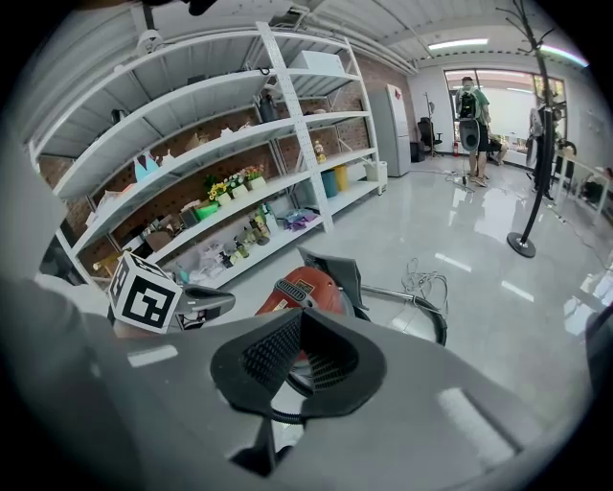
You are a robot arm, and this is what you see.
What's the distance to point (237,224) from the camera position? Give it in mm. 1433
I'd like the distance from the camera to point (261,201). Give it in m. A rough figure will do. 1.54
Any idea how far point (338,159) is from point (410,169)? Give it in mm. 2267
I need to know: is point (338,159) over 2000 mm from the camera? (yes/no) no
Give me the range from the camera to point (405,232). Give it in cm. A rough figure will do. 104
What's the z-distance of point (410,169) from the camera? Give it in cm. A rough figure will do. 236
